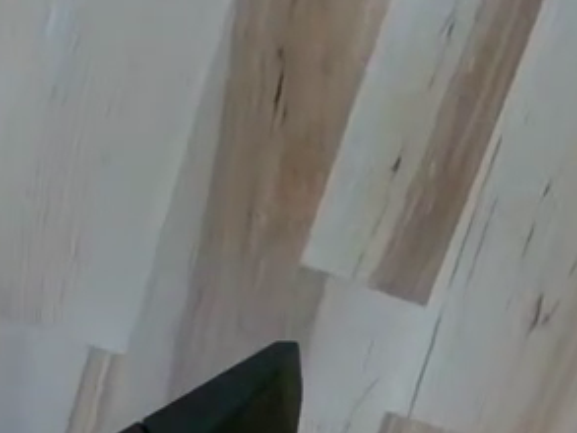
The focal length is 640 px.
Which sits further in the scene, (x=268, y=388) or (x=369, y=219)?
(x=369, y=219)

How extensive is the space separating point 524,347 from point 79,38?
0.17 m

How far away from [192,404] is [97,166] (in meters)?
0.14

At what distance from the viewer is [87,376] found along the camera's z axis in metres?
0.22

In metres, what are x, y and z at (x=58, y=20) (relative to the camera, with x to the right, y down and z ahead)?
(-0.065, -0.056, 0.207)

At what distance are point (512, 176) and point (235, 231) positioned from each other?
9.1 cm

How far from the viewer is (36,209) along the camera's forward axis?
21.5 cm

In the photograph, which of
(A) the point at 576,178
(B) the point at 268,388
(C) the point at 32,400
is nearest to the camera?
(B) the point at 268,388

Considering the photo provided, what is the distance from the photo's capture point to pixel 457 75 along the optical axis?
197 millimetres

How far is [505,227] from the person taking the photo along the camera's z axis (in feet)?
0.66

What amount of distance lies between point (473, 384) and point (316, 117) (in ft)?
0.34

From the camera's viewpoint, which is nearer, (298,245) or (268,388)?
(268,388)

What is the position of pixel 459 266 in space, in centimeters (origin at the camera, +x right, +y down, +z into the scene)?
(5.7, 1.6, 20.4)

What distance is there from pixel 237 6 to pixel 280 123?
0.04 meters

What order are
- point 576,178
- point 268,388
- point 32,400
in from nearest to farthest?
point 268,388
point 576,178
point 32,400

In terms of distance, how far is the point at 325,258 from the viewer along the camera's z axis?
209 mm

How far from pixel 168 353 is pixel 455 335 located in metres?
0.10

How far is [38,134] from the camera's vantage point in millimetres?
212

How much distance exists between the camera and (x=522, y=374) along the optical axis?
20.7cm

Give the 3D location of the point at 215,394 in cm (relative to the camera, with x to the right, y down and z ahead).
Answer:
(-0.9, 2.4, 8.6)

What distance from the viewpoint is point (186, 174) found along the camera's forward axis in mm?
209

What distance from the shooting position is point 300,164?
0.20 metres
